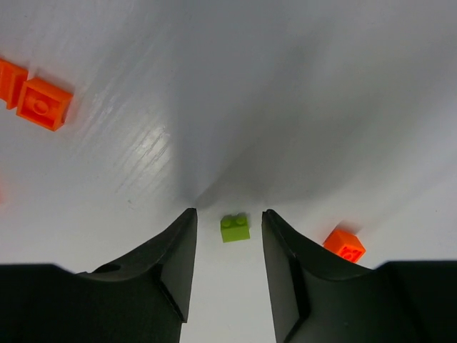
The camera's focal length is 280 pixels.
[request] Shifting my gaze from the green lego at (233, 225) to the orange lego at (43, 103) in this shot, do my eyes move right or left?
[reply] Left
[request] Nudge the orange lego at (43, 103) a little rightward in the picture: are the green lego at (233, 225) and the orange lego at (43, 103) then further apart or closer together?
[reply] Closer together
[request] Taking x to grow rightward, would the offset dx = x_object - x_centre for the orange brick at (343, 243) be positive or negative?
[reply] Positive
